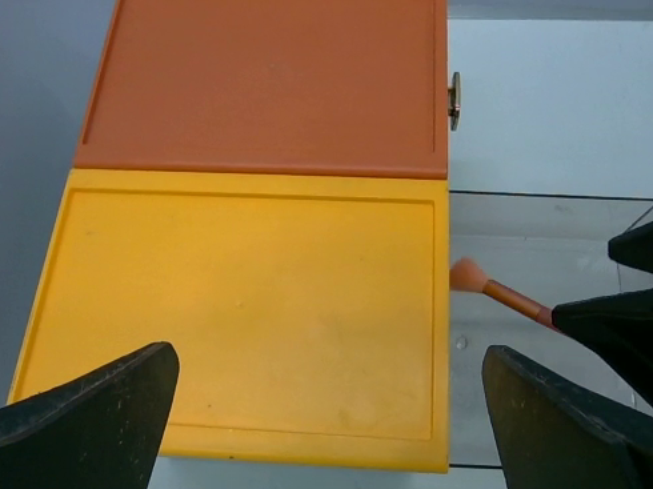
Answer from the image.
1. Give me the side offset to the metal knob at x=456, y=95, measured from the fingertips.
right by 7.6 cm
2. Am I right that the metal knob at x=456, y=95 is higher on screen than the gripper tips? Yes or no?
yes
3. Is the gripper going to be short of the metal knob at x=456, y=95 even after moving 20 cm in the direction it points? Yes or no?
yes
